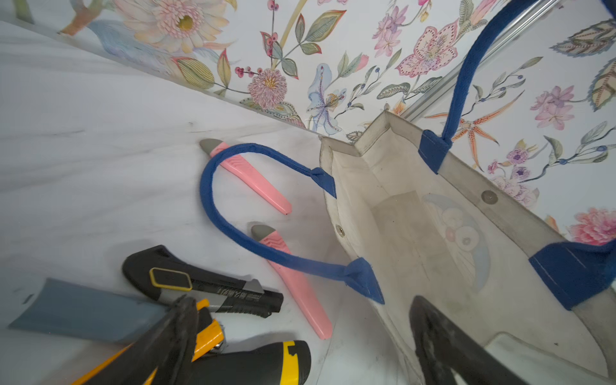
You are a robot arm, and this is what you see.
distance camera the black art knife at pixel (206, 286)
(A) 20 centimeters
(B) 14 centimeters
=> A
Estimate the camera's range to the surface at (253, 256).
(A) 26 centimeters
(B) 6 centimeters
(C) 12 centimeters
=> A
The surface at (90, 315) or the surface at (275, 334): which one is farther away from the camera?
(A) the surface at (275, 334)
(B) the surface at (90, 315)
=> A
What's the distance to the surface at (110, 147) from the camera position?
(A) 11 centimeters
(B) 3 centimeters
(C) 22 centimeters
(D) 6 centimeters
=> C
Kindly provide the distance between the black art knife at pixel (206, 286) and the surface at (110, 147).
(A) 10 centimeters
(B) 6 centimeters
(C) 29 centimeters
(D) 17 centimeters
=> D
